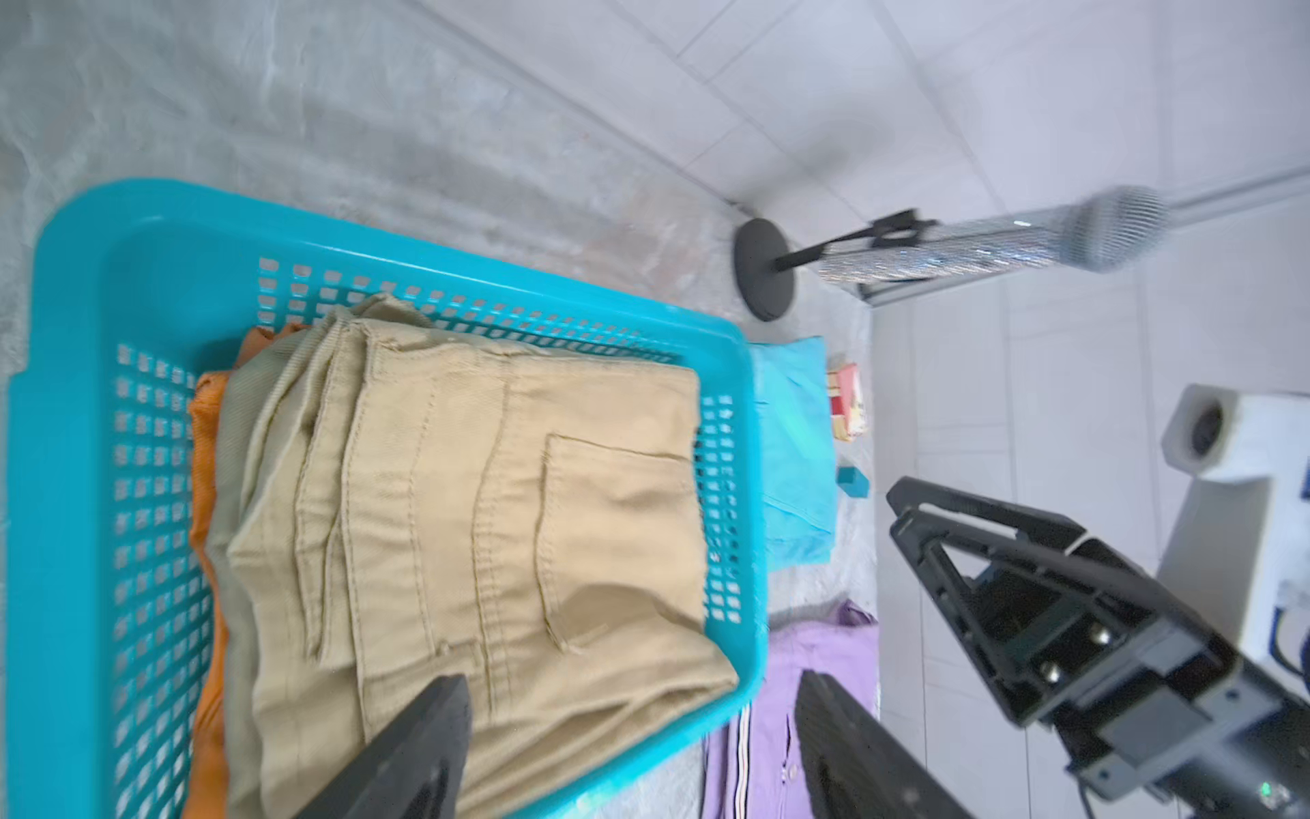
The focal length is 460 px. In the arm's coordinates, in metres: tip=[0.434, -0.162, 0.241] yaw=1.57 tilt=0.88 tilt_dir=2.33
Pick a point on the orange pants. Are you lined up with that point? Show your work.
Orange pants: at (204, 497)
Going straight down, the gripper lands at: (414, 553)
Gap right in the picture: about -0.077 m
Gap up in the picture: about 0.027 m
Picture right, in the arm's axes = (cos(yaw), sin(yaw)) = (cos(1.57), sin(1.57)) = (0.001, 1.000)
Picture up, in the arm's axes = (-sin(yaw), cos(yaw)) = (-1.000, 0.001)
Move = gap right * picture right + gap up * picture up = -0.077 * (0.001, 1.000) + 0.027 * (-1.000, 0.001) = (-0.027, -0.077) m
Goal = tip + move = (0.434, -0.162) + (-0.027, -0.077) = (0.407, -0.239) m
Length of the move = sqrt((-0.027)^2 + (-0.077)^2) = 0.082 m
Lined up (within 0.02 m)? 0.082 >= 0.02, so no
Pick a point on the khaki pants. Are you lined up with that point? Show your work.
Khaki pants: at (497, 497)
Going straight down, the gripper lands at: (414, 553)
Gap right in the picture: about 0.041 m
Gap up in the picture: about 0.023 m
Picture right, in the arm's axes = (cos(yaw), sin(yaw)) = (cos(1.57), sin(1.57)) = (0.001, 1.000)
Picture up, in the arm's axes = (-sin(yaw), cos(yaw)) = (-1.000, 0.001)
Move = gap right * picture right + gap up * picture up = 0.041 * (0.001, 1.000) + 0.023 * (-1.000, 0.001) = (-0.023, 0.041) m
Goal = tip + move = (0.434, -0.162) + (-0.023, 0.041) = (0.411, -0.121) m
Length of the move = sqrt((-0.023)^2 + 0.041^2) = 0.047 m
Lined up (within 0.02 m)? 0.047 >= 0.02, so no
